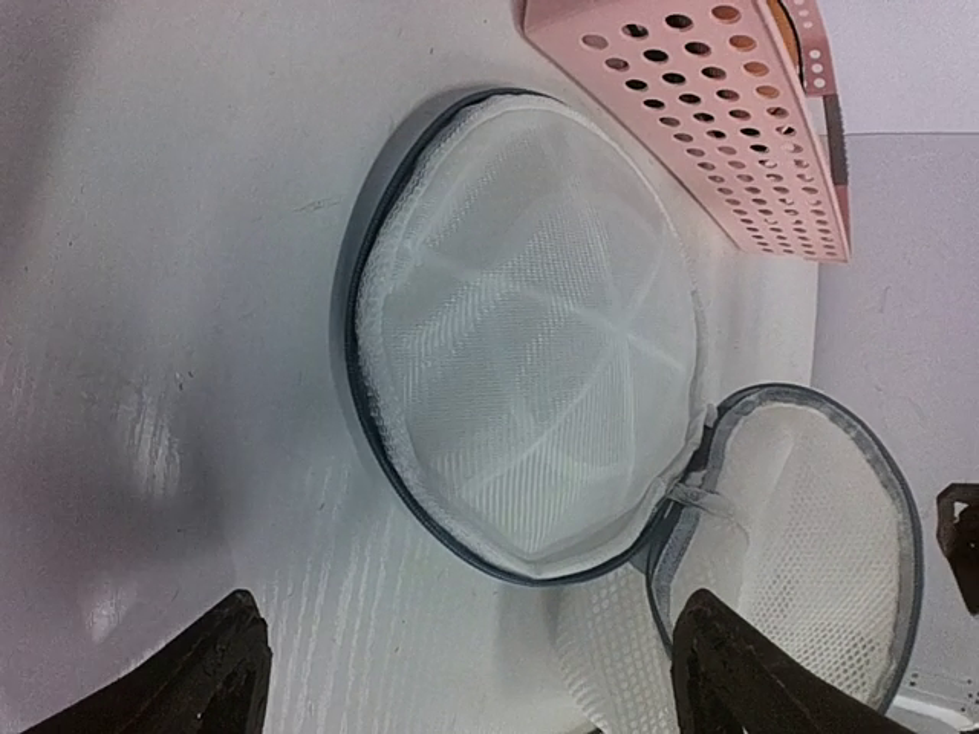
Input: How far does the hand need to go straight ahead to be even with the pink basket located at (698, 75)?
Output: 11.7 cm
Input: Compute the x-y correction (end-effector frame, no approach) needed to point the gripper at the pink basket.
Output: right by 7.8 cm, up by 11.1 cm
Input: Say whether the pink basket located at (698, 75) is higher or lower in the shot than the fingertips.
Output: higher
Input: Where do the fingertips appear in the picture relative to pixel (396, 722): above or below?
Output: above
